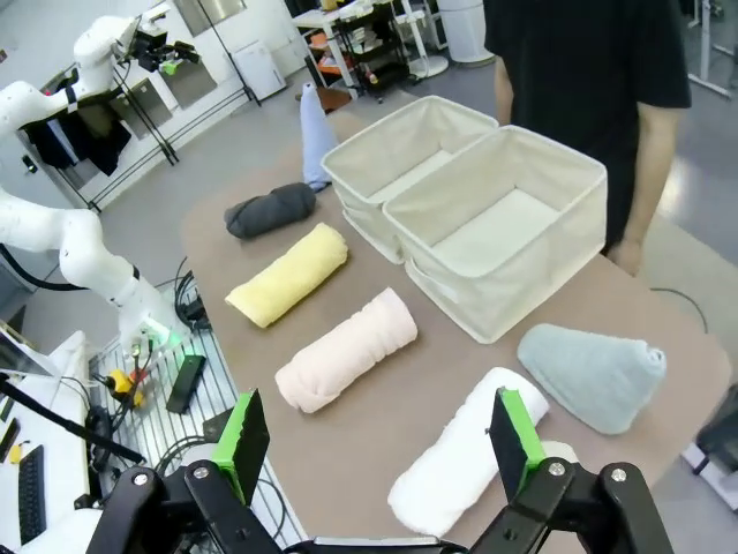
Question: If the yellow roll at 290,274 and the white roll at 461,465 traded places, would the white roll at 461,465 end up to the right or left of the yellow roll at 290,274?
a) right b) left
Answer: b

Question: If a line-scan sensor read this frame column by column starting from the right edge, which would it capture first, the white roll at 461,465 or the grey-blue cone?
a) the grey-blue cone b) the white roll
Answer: a

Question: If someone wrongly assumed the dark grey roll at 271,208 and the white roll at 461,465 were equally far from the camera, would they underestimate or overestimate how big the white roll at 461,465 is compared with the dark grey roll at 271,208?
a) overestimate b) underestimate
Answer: a

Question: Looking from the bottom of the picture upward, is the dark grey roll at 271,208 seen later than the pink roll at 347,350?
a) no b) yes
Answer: b

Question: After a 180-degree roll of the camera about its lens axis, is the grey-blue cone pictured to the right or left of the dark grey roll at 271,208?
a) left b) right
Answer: a

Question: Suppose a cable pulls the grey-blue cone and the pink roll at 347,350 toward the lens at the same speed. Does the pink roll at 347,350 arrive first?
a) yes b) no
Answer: b

